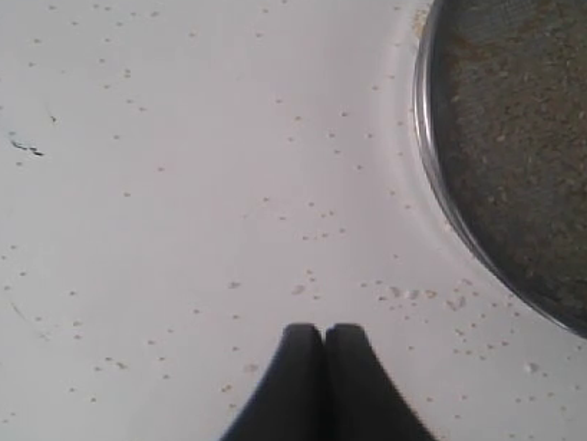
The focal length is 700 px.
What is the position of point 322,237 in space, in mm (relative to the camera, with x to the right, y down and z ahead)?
(13, 8, 316)

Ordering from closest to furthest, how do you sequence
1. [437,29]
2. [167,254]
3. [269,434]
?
[269,434] < [437,29] < [167,254]

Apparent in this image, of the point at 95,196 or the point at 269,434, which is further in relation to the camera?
the point at 95,196

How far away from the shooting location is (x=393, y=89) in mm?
314

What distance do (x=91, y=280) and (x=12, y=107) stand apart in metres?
0.08

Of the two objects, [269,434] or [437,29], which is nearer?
[269,434]

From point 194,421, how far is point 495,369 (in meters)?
0.14

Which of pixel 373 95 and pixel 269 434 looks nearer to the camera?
pixel 269 434

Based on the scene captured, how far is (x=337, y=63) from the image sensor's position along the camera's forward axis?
0.31 meters

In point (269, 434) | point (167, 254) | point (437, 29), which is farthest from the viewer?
point (167, 254)

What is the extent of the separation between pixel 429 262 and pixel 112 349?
145 mm

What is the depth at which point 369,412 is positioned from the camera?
8.7 centimetres

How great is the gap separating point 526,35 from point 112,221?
7.96 inches

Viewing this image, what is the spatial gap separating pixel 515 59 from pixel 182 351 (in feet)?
0.65

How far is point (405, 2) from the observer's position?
312 mm

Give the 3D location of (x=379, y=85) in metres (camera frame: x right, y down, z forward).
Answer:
(0.039, -0.061, 0.314)

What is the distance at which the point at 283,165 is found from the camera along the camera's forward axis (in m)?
0.31

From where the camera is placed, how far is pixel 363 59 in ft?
1.03

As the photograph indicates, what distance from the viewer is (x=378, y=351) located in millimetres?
319

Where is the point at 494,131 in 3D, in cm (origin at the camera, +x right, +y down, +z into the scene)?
(9.1, -4.0, 31.5)

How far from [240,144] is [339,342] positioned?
8.37 inches

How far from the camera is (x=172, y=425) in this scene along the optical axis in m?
0.32

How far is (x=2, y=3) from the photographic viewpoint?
0.31 meters
